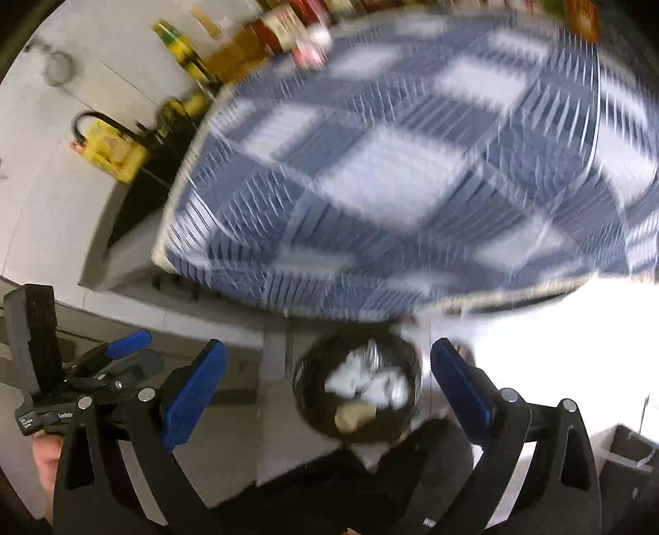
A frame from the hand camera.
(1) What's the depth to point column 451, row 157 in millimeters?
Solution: 138 mm.
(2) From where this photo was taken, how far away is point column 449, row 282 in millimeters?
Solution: 295 mm.
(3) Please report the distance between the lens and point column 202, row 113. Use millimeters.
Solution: 453 mm.
